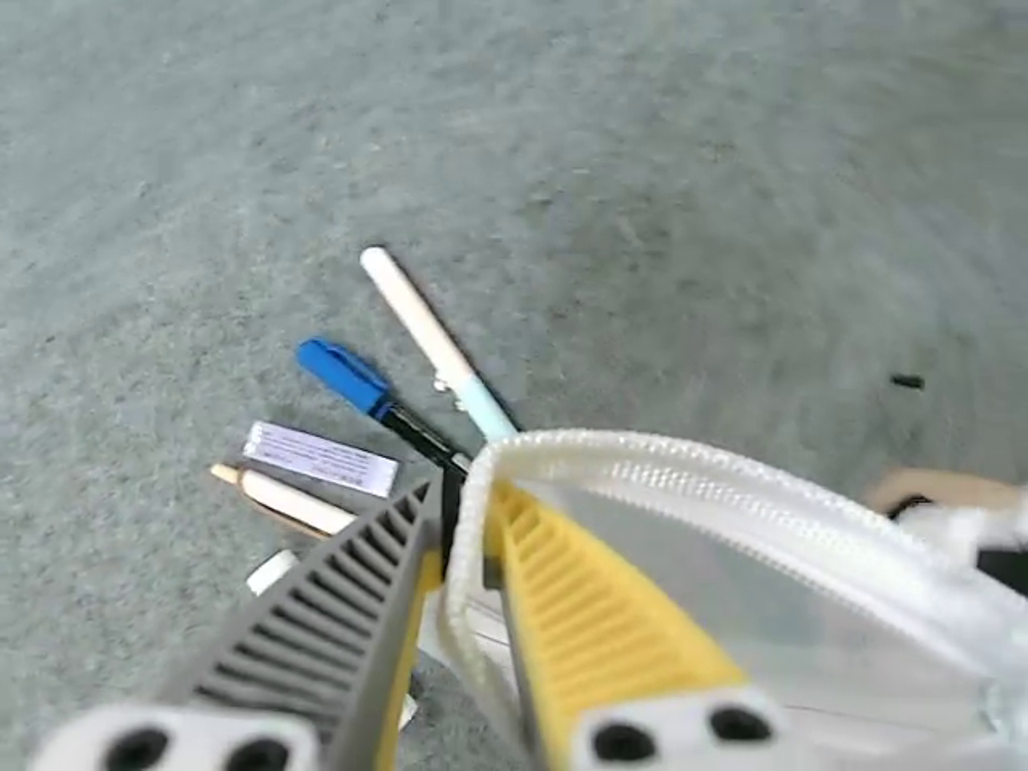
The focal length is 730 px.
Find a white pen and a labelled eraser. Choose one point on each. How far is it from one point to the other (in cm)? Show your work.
White pen: pixel (421, 334), depth: about 29.3 cm
Labelled eraser: pixel (322, 460), depth: about 28.3 cm
Offset in the image plane: about 6.2 cm
Depth offset = 29.3 - 28.3 = 1.0 cm
Straight-line distance = sqrt(offset in the image plane^2 + depth offset^2) = sqrt(6.2^2 + 1.0^2) = 6.3 cm
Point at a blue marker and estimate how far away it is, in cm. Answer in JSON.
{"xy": [357, 383], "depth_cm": 28.3}
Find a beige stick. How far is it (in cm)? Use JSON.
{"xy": [277, 498], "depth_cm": 27.9}
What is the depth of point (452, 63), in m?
0.306
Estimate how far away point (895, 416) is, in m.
0.303
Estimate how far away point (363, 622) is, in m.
0.092
